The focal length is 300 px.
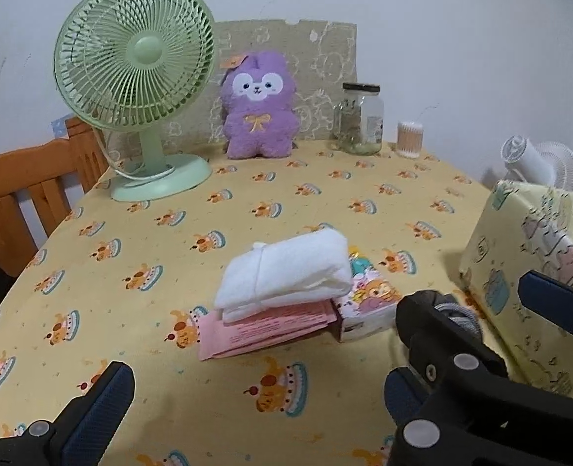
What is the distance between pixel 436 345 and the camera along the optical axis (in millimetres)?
75

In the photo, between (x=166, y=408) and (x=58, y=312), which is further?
(x=58, y=312)

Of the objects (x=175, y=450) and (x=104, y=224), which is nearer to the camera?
(x=175, y=450)

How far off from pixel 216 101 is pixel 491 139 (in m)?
0.755

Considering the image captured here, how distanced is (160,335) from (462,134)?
0.843m

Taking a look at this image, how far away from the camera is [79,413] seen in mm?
61

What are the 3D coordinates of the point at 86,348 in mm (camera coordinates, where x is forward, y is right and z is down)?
(180, -150, 82)

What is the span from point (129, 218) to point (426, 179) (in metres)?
0.457

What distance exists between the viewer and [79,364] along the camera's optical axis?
0.167 meters

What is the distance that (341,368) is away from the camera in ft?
0.574

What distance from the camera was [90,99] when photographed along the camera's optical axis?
0.280 metres

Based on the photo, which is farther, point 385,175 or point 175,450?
point 385,175

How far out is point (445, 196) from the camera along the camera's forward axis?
1.350ft

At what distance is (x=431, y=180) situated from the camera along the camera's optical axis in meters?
0.468

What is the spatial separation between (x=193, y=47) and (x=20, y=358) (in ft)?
1.311

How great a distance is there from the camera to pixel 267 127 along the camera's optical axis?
52.0 cm

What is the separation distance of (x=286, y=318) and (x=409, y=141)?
1.701ft

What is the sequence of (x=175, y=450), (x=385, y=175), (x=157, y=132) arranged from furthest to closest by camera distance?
(x=385, y=175)
(x=157, y=132)
(x=175, y=450)

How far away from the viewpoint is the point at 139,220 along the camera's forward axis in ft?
1.162

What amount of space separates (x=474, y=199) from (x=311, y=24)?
461mm

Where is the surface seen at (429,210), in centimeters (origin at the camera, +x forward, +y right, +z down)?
(36.8, 18.8, -3.5)

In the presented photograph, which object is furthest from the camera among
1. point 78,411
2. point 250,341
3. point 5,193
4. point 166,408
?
point 5,193

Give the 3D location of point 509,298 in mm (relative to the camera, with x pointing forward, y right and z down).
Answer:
(173, 163, 39)
